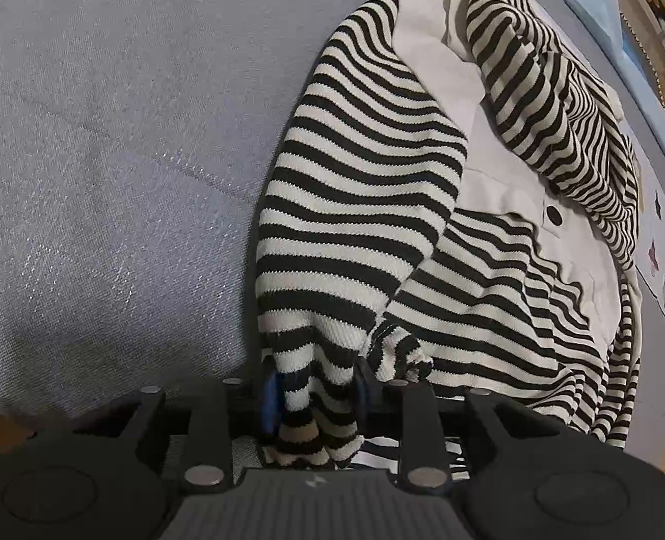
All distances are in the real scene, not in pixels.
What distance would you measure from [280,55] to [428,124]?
9.8 centimetres

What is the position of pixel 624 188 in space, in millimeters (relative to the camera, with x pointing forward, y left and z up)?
(353, -357, 99)

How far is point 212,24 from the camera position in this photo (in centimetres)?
18.3

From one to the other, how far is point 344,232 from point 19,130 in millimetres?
173

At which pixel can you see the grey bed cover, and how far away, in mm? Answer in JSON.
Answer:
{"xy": [100, 136], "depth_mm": 153}

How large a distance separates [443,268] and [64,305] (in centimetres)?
20.1

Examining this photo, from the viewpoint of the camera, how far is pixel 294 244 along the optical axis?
161 mm

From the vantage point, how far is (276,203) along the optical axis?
168 mm

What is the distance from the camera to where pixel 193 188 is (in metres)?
0.174

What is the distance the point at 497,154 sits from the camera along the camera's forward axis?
263 millimetres

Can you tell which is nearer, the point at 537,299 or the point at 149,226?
the point at 149,226

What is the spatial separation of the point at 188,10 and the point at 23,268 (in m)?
0.171

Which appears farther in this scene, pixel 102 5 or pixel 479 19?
pixel 479 19

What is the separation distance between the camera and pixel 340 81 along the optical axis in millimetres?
194

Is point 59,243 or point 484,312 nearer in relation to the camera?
point 59,243

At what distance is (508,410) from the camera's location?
8.4cm

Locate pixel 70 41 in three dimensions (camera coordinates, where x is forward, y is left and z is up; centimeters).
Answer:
(14.3, 14.3, 12.8)

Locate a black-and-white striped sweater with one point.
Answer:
(507, 290)

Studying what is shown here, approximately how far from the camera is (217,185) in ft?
0.591
